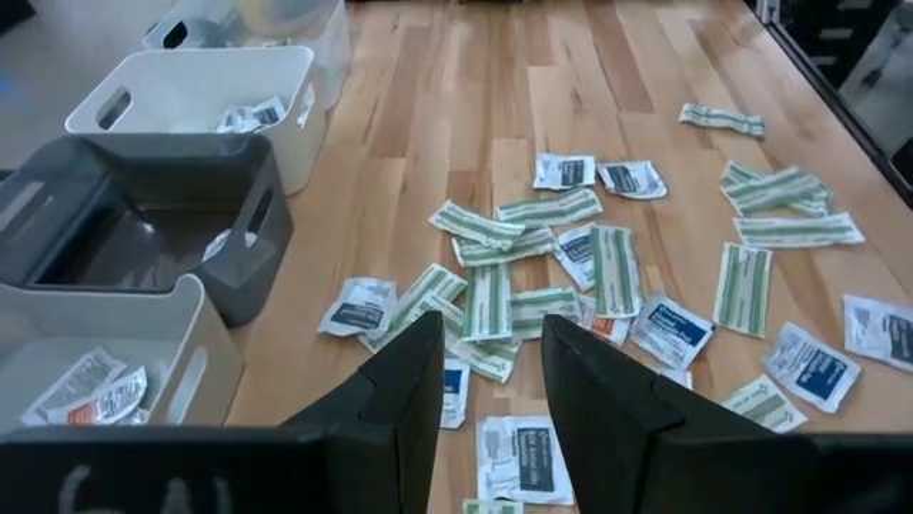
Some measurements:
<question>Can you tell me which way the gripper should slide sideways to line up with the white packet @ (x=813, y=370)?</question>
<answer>right</answer>
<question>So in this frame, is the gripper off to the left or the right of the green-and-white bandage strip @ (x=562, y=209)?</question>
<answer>left</answer>
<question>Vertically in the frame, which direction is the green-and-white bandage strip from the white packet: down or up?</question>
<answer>up</answer>
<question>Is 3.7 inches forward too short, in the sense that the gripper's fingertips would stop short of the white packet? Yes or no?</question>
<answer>yes</answer>
